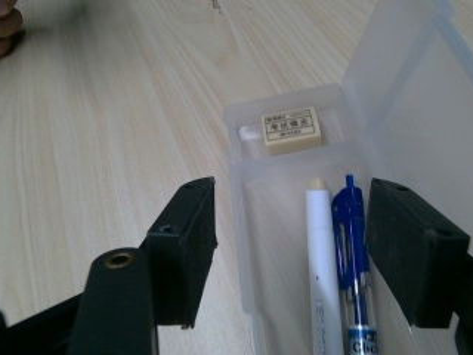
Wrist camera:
> Is the blue pen at pixel (348, 203) closer to the image's left edge than to its right edge?
no
> If the gripper is at the image centre, which way, right or left, must it move in the image to get away from the white pen at pixel (321, 255)?
left
> Measured horizontally, which side edge of the photo is a shorter distance from the blue pen at pixel (348, 203): right or left?
right
> Ranked by vertical place in the image, with rank 1 nearest the top edge, which of the small labelled eraser at pixel (291, 132) or the white pen at pixel (321, 255) has the higher-numbered rank?
the white pen
